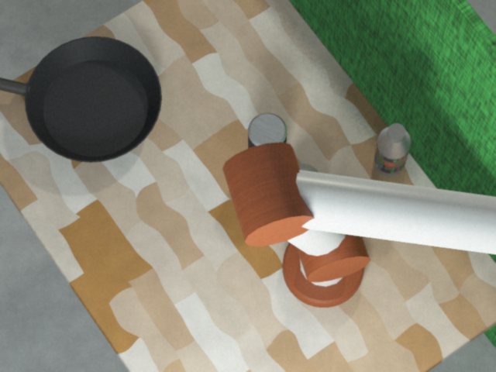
How far would I have to move to get from the point at 266,114 to the pan at 91,98 in a straight line in metres? Roughly is fine. Number only.
Answer:
0.3
camera to the bottle at 392,150 distance pls
[metres] Roughly is fine. Number only.
Answer:
2.6
distance from the point at 230,213 to the bottle at 392,150 in metres? Roughly is fine. Number only.
Answer:
0.3
If I'm looking through this camera, how far away is the pan at 91,98 in metres? Roughly is fine. Number only.
Answer:
2.7
Let me know the depth of the point at 60,113. [metres] Roughly is fine. Number only.
Answer:
2.7
I want to know how far the point at 49,147 is from the camera. [metres] Roughly is fine. Number only.
Answer:
2.7
Report the depth value at the point at 266,114. [metres] Roughly is fine. Number only.
Answer:
2.6
